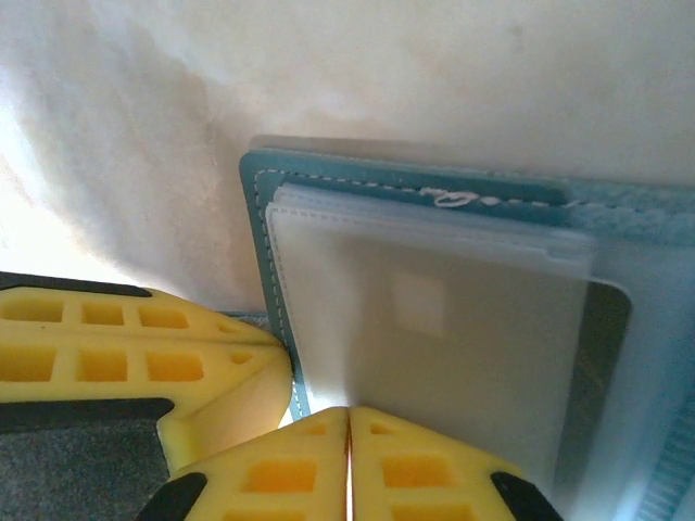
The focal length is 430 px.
Compute the depth of the sleeved credit card seen at (434,315) in camera coordinates.
(A) 10 centimetres
(B) 7 centimetres
(C) 3 centimetres
(D) 5 centimetres
=> B
distance from camera to the spot at pixel (299,278)?
(A) 8 centimetres
(B) 6 centimetres
=> A
Please tell me the depth of the spot at pixel (92,345) as seen from the camera.
(A) 15 centimetres
(B) 8 centimetres
=> B
